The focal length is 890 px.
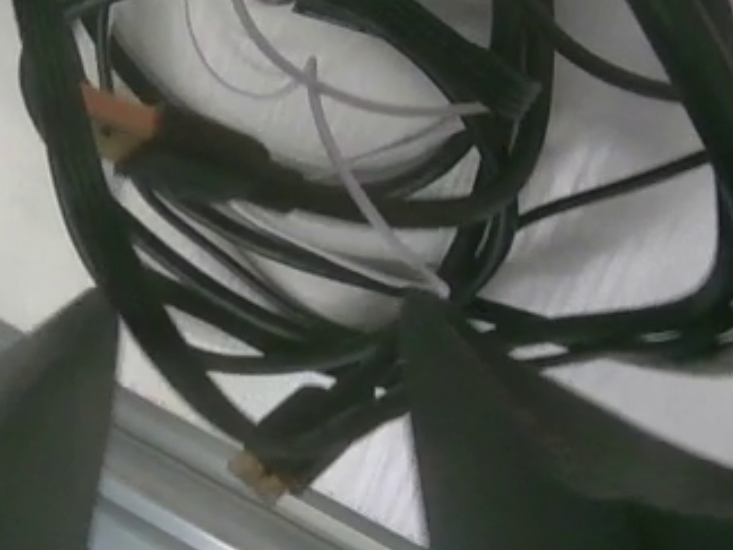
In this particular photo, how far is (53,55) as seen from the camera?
0.376 ft

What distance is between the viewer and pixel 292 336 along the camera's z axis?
24.5 cm

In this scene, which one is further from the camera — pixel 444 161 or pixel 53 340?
pixel 444 161

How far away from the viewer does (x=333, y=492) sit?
271 millimetres

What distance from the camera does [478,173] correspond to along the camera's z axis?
0.664ft

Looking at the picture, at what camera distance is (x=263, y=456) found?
0.160m

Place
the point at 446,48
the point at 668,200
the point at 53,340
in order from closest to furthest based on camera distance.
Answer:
the point at 53,340, the point at 446,48, the point at 668,200

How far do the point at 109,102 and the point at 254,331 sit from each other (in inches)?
5.35

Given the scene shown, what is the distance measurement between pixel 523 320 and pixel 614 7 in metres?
0.073

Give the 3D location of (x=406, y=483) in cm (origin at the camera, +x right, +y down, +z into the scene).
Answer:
(1.1, 5.9, 26.0)

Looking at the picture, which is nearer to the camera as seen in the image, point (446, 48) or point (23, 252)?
point (446, 48)

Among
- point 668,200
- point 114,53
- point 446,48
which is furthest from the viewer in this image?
point 114,53

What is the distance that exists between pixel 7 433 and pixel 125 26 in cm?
16.0

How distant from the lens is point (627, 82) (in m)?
0.193

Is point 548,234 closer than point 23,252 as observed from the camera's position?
Yes

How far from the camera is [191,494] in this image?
0.957 feet

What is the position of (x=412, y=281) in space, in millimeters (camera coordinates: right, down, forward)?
(12, 1, 228)

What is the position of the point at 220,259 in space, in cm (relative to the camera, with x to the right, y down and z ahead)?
(-4.0, -0.5, 24.3)

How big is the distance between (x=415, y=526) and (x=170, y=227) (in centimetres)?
11.3

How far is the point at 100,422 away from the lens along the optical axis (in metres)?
0.136

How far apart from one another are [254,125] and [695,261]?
0.109 metres

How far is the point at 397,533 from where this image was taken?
0.271 m
